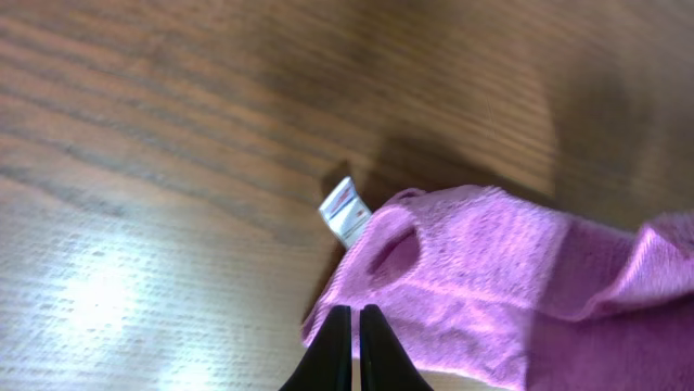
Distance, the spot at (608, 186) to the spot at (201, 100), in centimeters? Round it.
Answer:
Best guess: 26 centimeters.
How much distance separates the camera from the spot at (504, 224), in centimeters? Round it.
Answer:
It's 19 centimeters away.
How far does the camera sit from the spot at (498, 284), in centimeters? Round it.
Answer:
Its depth is about 20 centimeters.
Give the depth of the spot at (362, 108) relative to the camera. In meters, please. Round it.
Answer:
The camera is 0.18 meters from the spot at (362, 108).
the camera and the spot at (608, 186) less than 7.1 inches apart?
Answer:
No
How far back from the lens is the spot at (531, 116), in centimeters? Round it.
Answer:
About 21 centimeters from the camera.
